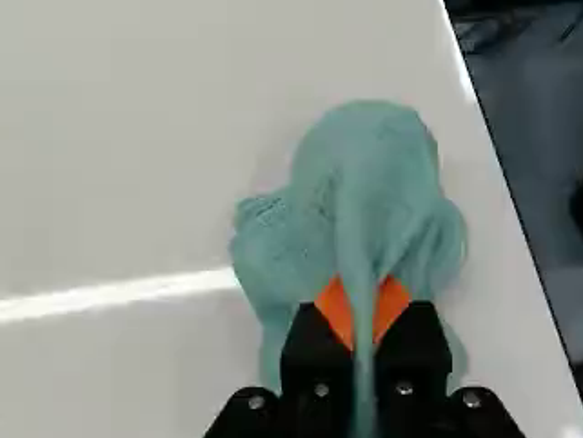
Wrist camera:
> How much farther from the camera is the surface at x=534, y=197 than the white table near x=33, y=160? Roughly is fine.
Roughly 75 cm farther from the camera.
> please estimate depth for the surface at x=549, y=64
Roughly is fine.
The depth is 120 cm.
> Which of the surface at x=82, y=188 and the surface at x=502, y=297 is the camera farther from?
Farther: the surface at x=82, y=188
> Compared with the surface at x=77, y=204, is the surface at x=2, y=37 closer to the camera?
no
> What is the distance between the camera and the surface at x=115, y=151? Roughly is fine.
Its depth is about 32 cm.
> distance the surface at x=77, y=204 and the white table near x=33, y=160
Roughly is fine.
My estimate is 5 cm.
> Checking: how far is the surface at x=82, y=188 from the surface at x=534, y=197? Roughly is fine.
~110 cm
